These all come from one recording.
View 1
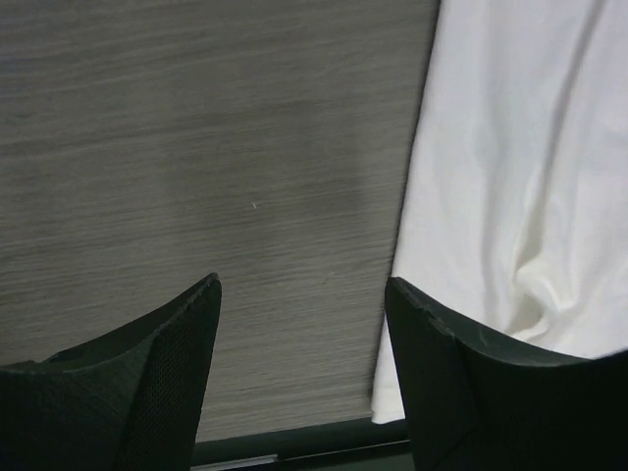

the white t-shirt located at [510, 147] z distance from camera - 0.249m
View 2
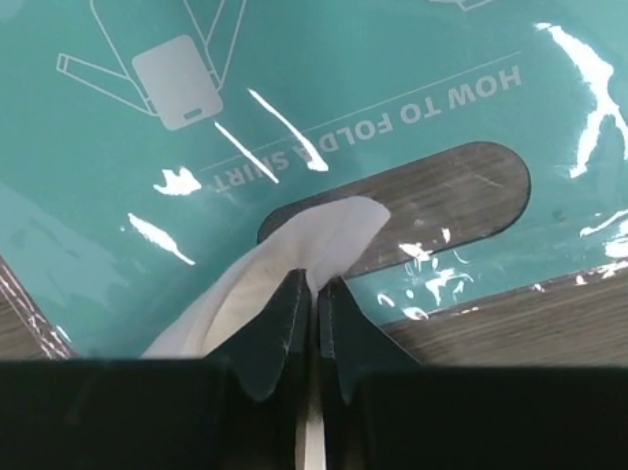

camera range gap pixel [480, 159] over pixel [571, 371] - 0.114m
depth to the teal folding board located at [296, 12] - 0.136m
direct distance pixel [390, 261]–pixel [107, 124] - 0.094m
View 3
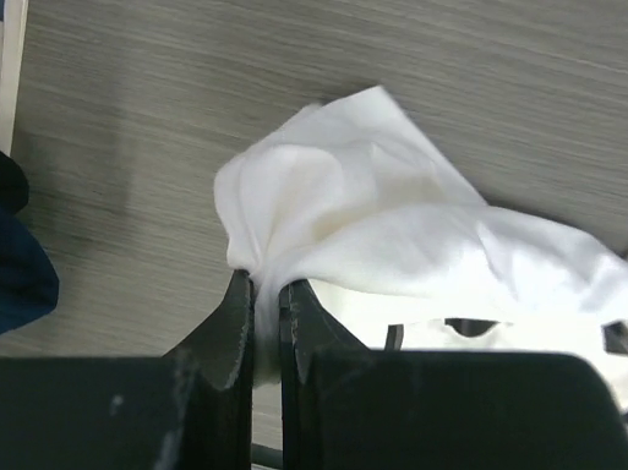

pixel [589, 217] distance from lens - 0.325m
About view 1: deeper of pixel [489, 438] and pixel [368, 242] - Pixel [368, 242]
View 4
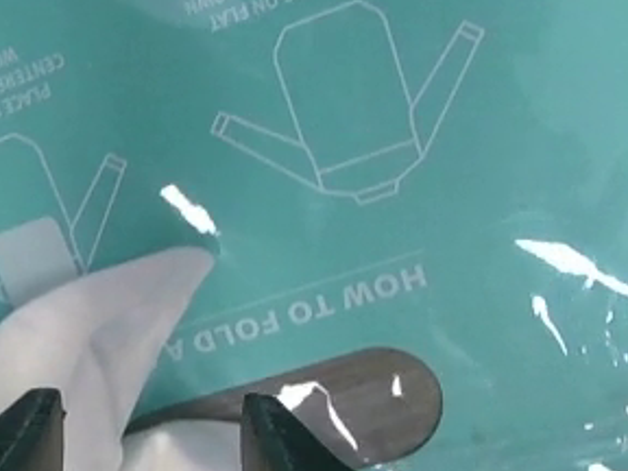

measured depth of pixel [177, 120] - 0.194m
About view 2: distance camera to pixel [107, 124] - 0.155m
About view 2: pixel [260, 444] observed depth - 0.063m
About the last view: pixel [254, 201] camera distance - 0.199m
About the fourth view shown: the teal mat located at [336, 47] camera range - 0.192m
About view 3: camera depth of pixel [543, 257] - 0.298m
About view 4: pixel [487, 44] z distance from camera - 0.192m
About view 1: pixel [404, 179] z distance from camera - 0.251m
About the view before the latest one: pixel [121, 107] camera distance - 0.299m
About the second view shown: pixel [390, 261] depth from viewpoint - 0.167m
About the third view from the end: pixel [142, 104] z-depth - 0.151m
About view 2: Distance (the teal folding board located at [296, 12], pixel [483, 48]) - 0.049m
